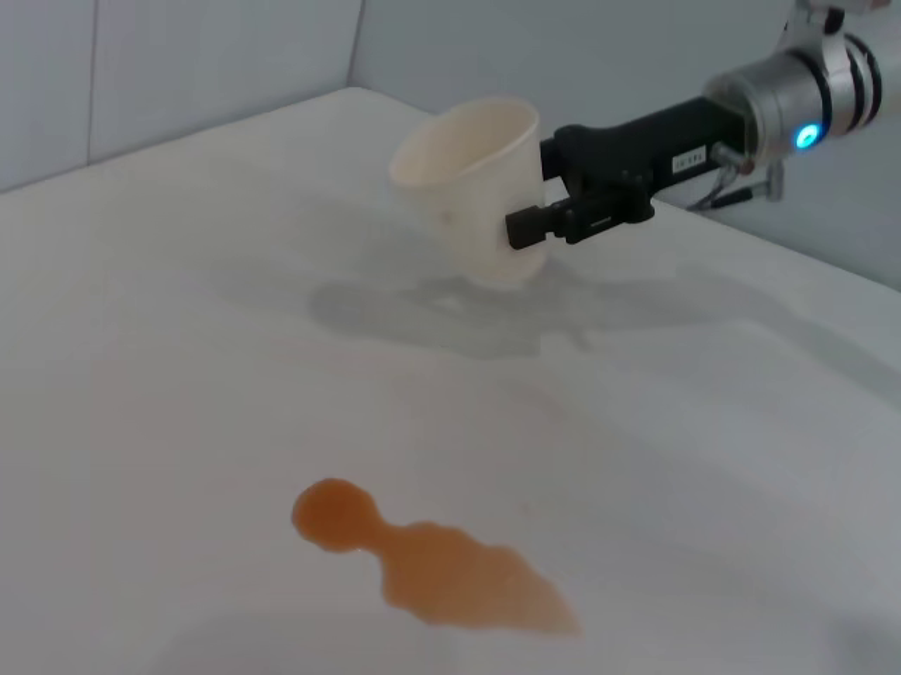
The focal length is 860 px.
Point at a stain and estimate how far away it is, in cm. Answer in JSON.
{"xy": [452, 580], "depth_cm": 35.4}
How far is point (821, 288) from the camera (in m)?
0.763
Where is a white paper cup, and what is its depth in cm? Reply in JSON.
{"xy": [480, 137], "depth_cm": 48.4}
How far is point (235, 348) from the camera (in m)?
0.451
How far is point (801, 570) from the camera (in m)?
0.420
